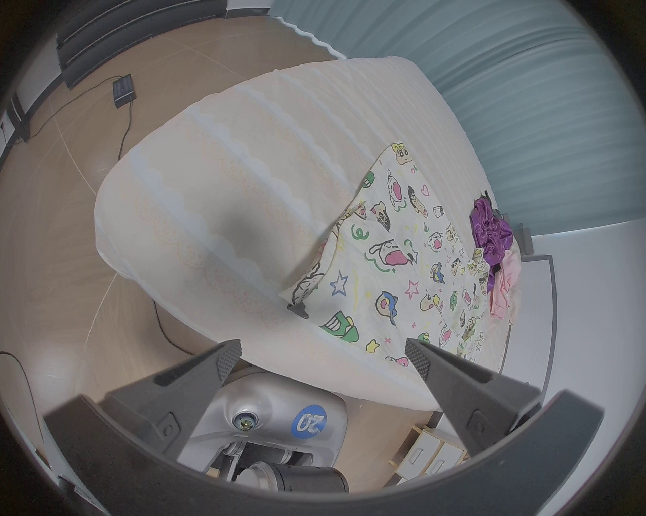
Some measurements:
Q: Is point 177,276 nearer to the camera than point 311,332, or the other way round?
A) point 311,332
B) point 177,276
A: B
Q: Point 200,340 is further than point 213,330 by how much?
A) 9 cm
B) 16 cm
C) 30 cm
A: C
Q: Which is nearer to the camera, would you say: point 461,256 or point 192,232?
A) point 192,232
B) point 461,256
A: A
Q: i need the depth for point 352,110
A) 42 cm
B) 24 cm
C) 128 cm
D) 73 cm
A: B
Q: Let me check the distance from point 192,232 to point 461,256.
A) 23 cm
B) 111 cm
C) 11 cm
D) 51 cm
A: D
